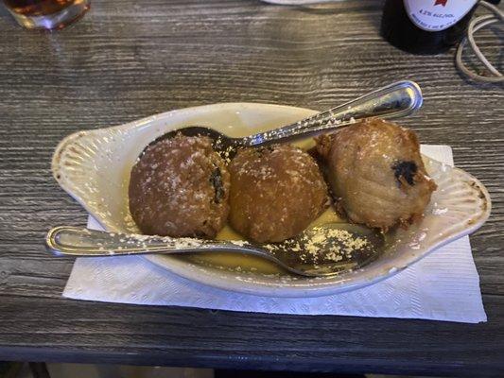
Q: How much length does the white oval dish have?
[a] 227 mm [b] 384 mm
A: a
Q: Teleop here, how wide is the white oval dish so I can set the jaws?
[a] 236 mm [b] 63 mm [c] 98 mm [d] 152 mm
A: c
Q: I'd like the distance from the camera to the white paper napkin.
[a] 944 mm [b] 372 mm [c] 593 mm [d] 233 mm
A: b
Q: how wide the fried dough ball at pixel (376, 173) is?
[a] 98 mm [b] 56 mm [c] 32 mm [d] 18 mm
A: b
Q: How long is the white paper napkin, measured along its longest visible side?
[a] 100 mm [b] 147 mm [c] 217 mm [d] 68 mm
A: c
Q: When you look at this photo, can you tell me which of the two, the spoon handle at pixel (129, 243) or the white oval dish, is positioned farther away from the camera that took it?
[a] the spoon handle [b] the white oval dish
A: b
